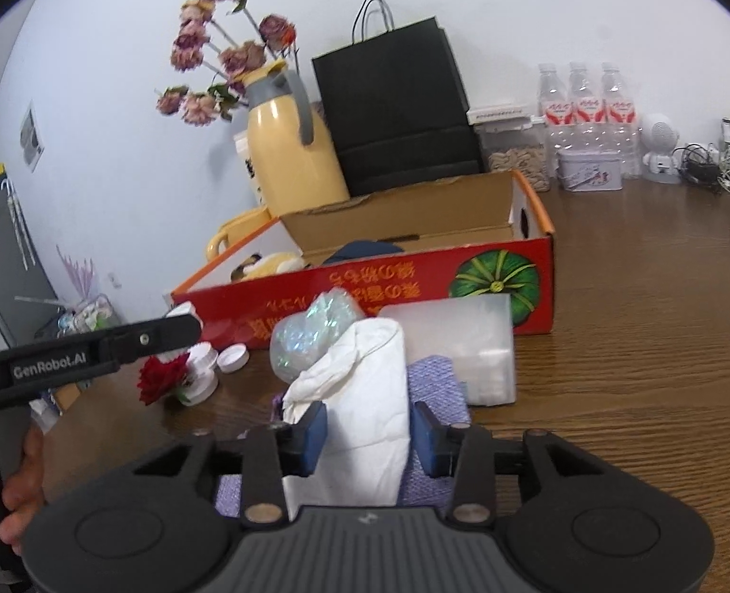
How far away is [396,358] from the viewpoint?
150mm

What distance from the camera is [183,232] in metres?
1.052

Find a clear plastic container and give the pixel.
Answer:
[464,343]

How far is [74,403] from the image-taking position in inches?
13.36

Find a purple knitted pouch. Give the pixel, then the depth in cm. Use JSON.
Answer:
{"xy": [438, 387], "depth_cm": 14.4}

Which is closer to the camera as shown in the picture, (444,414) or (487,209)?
(444,414)

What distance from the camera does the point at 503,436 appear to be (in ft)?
0.524

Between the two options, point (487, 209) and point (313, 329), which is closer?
point (313, 329)

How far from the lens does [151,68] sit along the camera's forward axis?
76.7 centimetres

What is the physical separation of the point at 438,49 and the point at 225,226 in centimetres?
48.3

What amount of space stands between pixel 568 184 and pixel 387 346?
50.1 cm

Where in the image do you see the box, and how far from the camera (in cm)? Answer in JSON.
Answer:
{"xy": [416, 287], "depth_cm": 22.6}

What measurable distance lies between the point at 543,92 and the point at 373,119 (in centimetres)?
32.4

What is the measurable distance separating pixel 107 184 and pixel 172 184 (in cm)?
43.3

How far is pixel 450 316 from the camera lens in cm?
19.7

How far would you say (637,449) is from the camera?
0.396ft

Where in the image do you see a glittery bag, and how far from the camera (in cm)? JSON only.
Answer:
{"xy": [311, 334], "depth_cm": 20.4}

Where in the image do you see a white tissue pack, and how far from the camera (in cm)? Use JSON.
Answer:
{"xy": [360, 402], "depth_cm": 13.8}

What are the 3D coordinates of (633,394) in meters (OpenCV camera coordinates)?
(0.148, 0.051, 0.148)

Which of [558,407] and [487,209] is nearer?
[558,407]

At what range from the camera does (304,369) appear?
0.194 metres

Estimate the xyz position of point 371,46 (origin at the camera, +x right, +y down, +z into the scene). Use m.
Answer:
(0.009, -0.443, 0.509)
